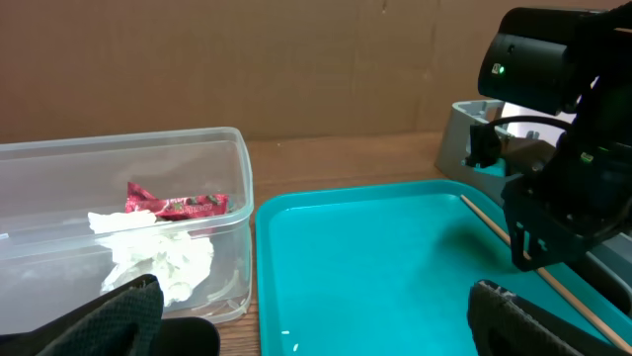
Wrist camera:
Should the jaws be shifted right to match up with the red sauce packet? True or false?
False.
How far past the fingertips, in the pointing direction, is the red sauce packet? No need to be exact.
9 in.
